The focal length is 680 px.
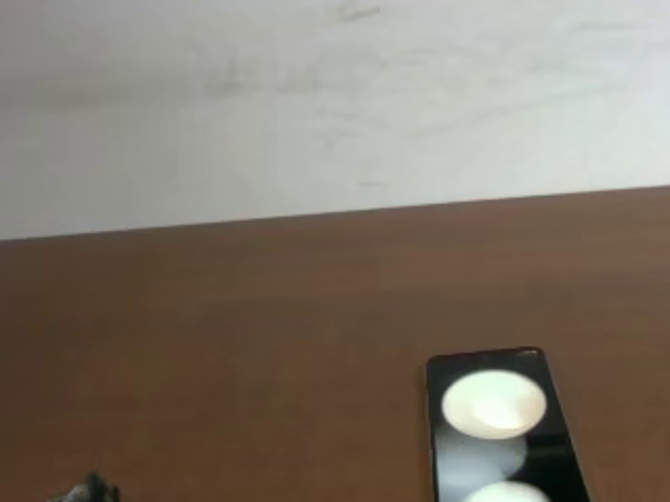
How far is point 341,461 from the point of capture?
0.35 m

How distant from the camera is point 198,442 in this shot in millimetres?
384

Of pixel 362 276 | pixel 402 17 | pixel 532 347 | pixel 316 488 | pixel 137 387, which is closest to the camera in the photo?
pixel 316 488

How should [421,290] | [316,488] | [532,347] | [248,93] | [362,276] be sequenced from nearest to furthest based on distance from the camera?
1. [316,488]
2. [532,347]
3. [421,290]
4. [362,276]
5. [248,93]

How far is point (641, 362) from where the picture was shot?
376mm

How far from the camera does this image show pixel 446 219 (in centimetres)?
59.3

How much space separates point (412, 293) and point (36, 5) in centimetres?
37.9

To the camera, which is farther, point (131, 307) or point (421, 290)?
point (131, 307)

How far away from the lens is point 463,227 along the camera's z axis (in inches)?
22.63

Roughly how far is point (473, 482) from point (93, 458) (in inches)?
8.15

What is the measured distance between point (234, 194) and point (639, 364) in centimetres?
39.6

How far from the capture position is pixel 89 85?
2.023ft

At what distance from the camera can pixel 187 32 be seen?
0.59m

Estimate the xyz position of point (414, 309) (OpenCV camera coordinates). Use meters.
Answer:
(0.056, 0.041, 0.469)

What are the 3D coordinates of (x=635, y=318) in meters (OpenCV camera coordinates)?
(0.195, 0.043, 0.418)

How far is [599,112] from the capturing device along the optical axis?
22.49 inches

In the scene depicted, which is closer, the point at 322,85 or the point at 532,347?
the point at 532,347

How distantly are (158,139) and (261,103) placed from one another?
9.8cm

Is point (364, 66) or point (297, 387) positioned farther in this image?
point (364, 66)

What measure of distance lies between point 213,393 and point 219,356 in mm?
41

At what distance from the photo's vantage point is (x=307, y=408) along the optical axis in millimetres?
394

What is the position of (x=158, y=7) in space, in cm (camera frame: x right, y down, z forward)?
(-13.6, -19.2, 58.1)

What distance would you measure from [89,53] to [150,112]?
63mm
